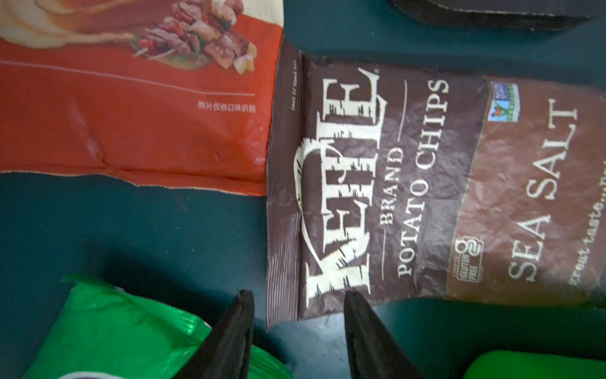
Advance the TCP 4.3 centimeters along its approach direction: would it remain short of the cream-and-orange bag at (131, 108)?
Answer: yep
Is the cream-and-orange bag at (131, 108) left or right of the gripper, and by how much in cm? Positive means right.
Answer: -9.0
From the wrist camera's point of view, how high or low is the cream-and-orange bag at (131, 108) relative to the gripper's aim in cm? Use signs: + is up.
Answer: +7.1
